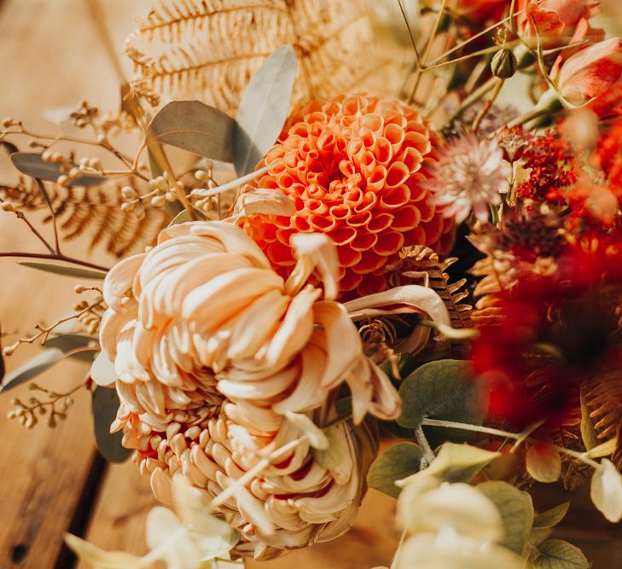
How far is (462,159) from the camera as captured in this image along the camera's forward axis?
27 centimetres

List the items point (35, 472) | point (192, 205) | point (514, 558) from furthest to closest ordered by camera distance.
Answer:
1. point (35, 472)
2. point (192, 205)
3. point (514, 558)

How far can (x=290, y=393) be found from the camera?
253 millimetres

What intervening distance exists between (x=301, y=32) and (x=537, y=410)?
1.01ft

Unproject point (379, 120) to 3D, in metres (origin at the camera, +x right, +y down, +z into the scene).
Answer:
(0.04, -0.09, 0.33)

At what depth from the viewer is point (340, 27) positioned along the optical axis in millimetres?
431

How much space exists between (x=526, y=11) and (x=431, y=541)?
28 centimetres

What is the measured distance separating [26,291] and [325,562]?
41 centimetres

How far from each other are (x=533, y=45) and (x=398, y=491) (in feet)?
0.86

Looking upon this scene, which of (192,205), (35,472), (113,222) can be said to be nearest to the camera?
(192,205)

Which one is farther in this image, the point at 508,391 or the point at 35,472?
the point at 35,472

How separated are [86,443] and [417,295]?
391 mm

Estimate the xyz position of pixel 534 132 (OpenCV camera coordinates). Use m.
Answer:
(0.14, -0.09, 0.36)

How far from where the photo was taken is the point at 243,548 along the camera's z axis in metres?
0.33

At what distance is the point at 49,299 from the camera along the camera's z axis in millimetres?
610

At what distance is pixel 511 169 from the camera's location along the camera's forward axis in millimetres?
307

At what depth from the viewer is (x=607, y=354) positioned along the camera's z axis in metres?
0.26

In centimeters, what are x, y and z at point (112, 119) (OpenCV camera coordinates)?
(-13, -11, 39)

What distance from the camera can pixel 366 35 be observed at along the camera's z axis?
1.48 feet

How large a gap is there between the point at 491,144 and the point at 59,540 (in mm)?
452

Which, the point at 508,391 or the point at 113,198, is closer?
the point at 508,391

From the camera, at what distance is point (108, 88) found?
745 millimetres

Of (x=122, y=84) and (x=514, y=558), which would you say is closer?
(x=514, y=558)
